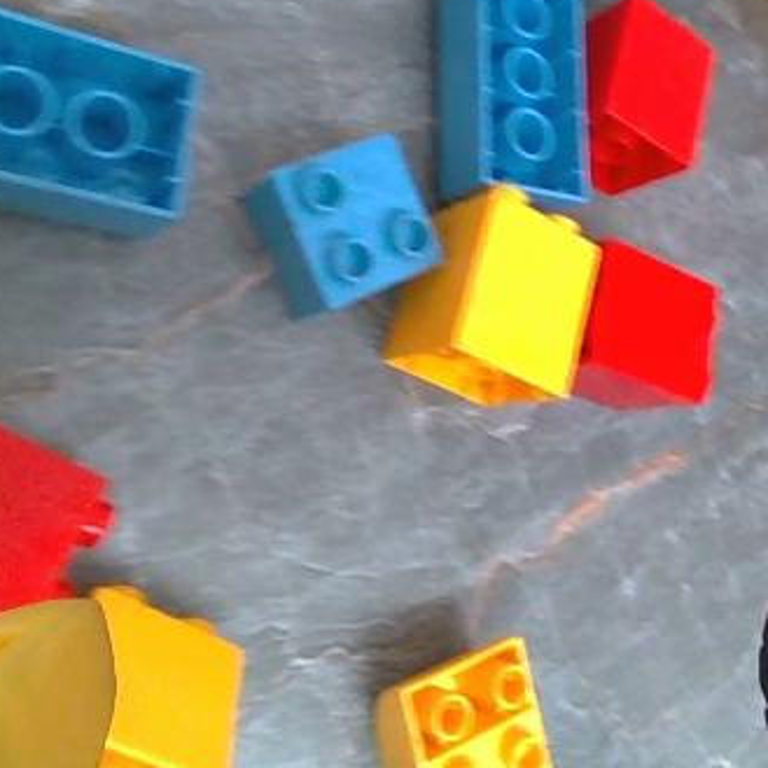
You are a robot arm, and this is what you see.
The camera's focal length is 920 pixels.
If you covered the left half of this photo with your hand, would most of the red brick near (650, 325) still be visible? Yes
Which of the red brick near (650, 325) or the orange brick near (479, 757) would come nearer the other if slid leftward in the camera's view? The red brick
